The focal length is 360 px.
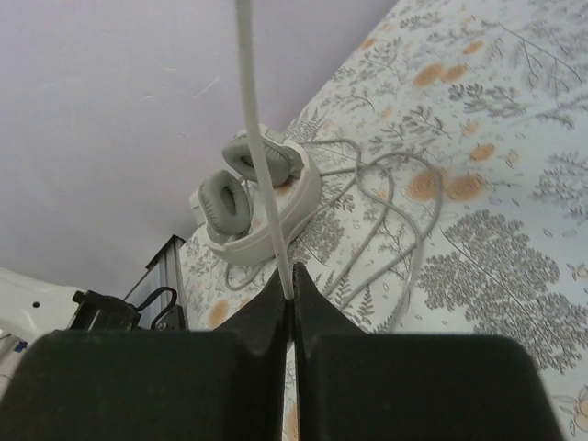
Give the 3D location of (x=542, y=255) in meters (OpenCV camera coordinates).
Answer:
(0.166, 0.021, 0.238)

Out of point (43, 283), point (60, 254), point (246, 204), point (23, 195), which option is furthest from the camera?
point (60, 254)

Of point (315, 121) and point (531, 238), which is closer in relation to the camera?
point (531, 238)

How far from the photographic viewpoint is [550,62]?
12.77 inches

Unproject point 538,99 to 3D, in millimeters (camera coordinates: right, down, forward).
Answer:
(213, -109, 311)

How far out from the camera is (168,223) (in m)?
0.72

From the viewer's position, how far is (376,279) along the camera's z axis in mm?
325

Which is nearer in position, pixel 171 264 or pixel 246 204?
pixel 246 204

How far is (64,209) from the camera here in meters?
0.65

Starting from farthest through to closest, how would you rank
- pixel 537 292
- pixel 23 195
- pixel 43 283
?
pixel 23 195 → pixel 43 283 → pixel 537 292

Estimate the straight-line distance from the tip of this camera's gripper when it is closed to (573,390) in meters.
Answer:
0.17

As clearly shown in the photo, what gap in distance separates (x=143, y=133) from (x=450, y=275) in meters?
0.57

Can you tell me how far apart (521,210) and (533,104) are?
113 mm

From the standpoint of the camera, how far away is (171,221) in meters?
0.72

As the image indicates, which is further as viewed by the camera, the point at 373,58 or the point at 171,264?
the point at 171,264

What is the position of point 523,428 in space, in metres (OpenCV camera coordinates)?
(0.018, 0.016, 0.028)

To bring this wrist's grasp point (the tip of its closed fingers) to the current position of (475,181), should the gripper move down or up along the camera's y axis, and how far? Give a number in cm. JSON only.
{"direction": "up", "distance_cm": 5.6}

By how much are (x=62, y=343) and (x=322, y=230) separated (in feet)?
1.28

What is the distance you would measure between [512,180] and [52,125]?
65.6cm

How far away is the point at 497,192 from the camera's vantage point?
289 millimetres

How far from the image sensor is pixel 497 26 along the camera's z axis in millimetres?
406

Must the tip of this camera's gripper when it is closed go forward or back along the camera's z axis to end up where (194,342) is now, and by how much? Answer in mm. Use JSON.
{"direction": "back", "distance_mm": 116}

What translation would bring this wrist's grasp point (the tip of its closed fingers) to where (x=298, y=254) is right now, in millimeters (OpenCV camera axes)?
(6, 17, 277)

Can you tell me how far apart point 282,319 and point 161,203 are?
668 millimetres

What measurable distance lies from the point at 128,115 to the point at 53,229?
254mm

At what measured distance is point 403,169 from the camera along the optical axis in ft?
1.25

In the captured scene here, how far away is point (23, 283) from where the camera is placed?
0.38m
